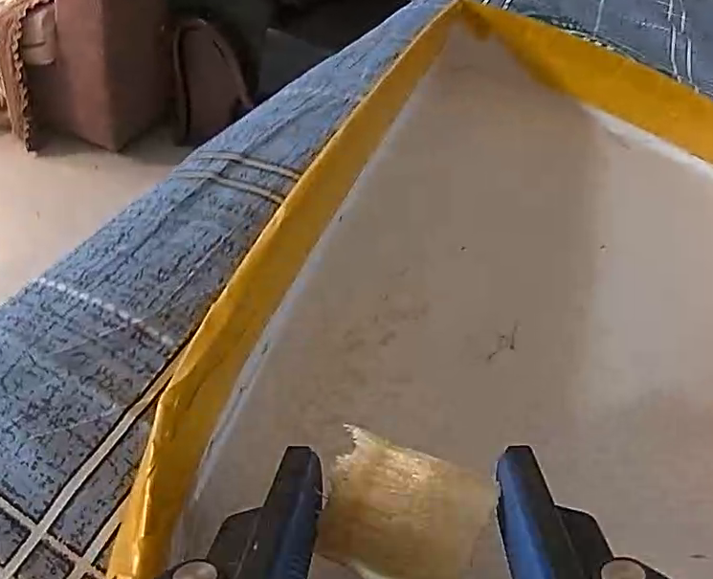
[request] What's the depth to point (570,75)?
A) 6 centimetres B) 29 centimetres C) 14 centimetres D) 3 centimetres
[reply] B) 29 centimetres
[request] Depth estimate for point (132,507), please.
A) 4 centimetres B) 11 centimetres C) 6 centimetres
[reply] B) 11 centimetres
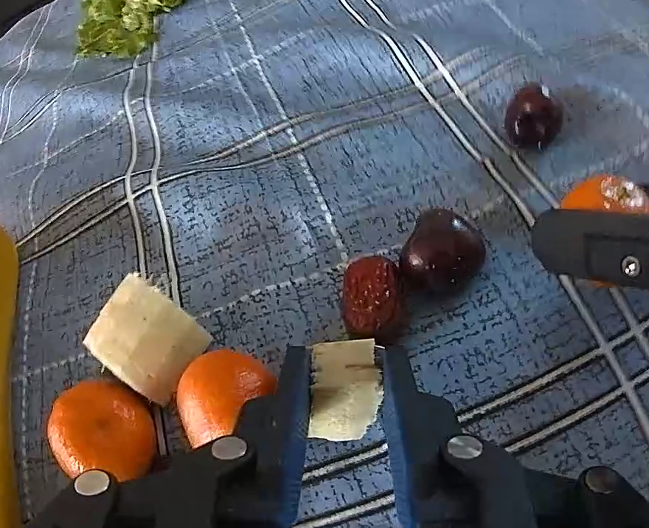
[request] What's the depth to point (40,469)?
A) 1 centimetre B) 14 centimetres C) 3 centimetres D) 7 centimetres
[reply] B) 14 centimetres
[request] Depth estimate for point (361,494), please.
A) 12 centimetres B) 7 centimetres
[reply] A) 12 centimetres
